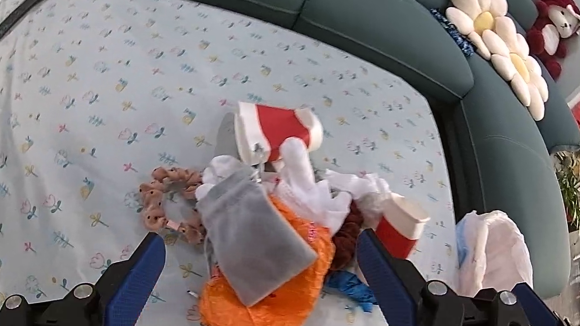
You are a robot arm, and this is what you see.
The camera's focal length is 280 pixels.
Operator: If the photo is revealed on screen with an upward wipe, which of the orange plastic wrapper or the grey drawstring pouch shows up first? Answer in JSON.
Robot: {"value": "the orange plastic wrapper"}
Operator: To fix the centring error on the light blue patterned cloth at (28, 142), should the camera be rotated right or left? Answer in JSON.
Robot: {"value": "left"}
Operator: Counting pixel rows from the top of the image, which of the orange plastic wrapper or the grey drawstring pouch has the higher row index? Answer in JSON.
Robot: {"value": "the orange plastic wrapper"}
